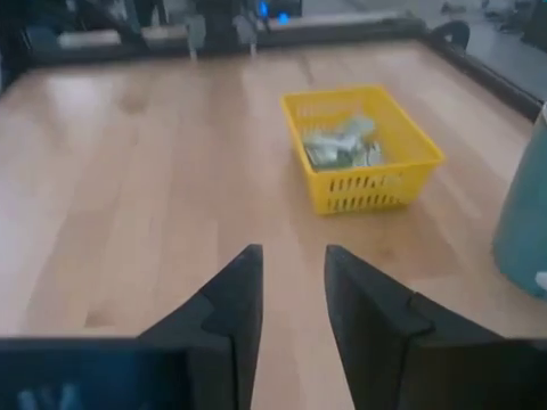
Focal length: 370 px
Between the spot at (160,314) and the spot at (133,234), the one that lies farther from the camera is the spot at (133,234).
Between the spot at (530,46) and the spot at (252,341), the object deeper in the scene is the spot at (530,46).
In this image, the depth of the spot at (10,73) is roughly 601 mm.
